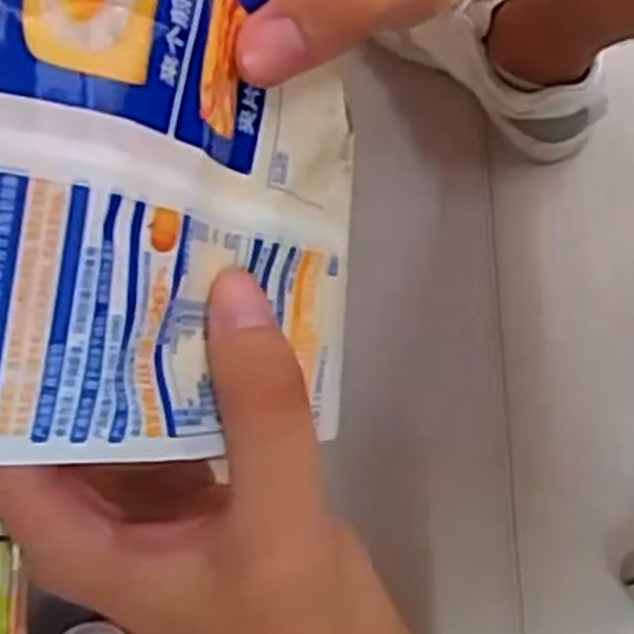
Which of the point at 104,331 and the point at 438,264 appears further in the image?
the point at 438,264

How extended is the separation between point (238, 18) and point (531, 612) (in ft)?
2.379

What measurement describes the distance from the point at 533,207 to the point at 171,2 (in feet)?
2.321

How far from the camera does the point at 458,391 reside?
86.6 centimetres

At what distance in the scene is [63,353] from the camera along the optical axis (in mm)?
180

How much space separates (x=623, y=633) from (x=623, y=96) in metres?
0.467

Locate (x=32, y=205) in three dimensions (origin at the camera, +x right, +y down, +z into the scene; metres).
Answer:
(-0.053, -0.021, 0.176)

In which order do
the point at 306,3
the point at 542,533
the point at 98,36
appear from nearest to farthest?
the point at 98,36, the point at 306,3, the point at 542,533

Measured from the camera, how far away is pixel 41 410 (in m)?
0.179

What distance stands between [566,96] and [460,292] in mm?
195

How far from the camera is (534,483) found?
0.855 metres

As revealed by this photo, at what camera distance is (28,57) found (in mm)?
177

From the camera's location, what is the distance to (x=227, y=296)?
0.740 feet

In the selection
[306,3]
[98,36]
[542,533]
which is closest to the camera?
[98,36]

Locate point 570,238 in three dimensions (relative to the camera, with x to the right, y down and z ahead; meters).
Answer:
(0.231, -0.072, 0.861)

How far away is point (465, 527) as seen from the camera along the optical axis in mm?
859

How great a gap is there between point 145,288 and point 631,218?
2.435 ft

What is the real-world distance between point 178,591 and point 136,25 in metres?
0.134

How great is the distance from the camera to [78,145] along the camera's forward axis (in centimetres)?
17.9

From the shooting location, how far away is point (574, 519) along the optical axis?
33.25 inches

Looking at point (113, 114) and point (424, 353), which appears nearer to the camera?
point (113, 114)

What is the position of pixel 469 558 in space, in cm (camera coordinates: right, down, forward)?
(13.5, 21.2, 85.3)
